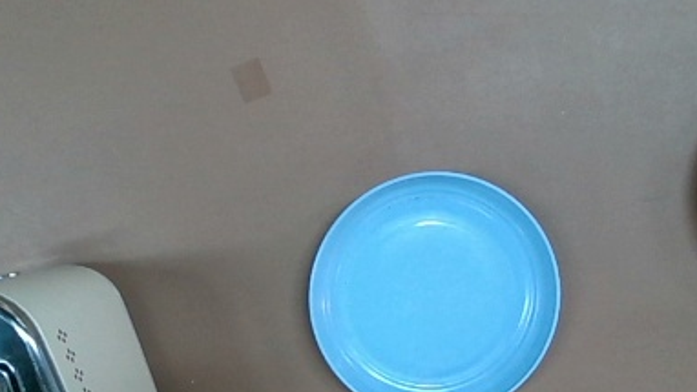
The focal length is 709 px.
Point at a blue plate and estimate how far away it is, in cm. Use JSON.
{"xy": [433, 296], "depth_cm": 57.3}
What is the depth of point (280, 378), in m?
0.59
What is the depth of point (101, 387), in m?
0.47
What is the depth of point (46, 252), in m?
0.58
